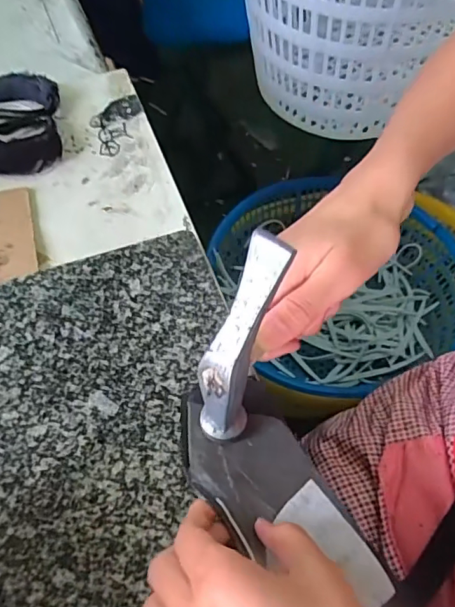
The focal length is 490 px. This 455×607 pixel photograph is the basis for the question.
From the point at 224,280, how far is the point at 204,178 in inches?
24.85

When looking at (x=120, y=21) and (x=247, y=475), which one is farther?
(x=120, y=21)

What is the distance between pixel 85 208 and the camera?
44.1 centimetres

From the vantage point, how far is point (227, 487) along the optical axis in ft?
0.938

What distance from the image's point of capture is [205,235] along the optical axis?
148.2 cm

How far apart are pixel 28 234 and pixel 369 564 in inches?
14.06

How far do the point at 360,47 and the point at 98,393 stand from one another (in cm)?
62.5

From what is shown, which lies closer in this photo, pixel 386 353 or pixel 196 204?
pixel 386 353

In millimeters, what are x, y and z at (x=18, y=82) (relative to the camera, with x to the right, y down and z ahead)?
(-211, -222, 508)

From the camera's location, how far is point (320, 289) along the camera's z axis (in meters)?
0.264

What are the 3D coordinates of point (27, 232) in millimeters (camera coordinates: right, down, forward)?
(-171, -59, 420)

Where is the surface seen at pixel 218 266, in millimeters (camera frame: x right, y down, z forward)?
(-17, -72, 994)

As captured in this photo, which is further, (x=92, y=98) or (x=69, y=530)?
(x=92, y=98)

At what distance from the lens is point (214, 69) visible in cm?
158.6

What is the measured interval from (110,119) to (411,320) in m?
0.760

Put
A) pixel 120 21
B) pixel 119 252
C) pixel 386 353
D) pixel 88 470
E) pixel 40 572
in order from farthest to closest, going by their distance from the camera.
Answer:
pixel 120 21
pixel 386 353
pixel 119 252
pixel 88 470
pixel 40 572

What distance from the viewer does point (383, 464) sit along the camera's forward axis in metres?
0.422

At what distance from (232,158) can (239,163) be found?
1.10 inches

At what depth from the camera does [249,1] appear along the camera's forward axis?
81.7 centimetres

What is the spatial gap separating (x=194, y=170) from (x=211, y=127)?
0.153m

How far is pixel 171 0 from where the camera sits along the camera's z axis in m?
1.267

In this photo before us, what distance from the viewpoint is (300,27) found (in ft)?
2.388

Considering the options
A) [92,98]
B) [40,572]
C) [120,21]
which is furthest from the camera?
[120,21]
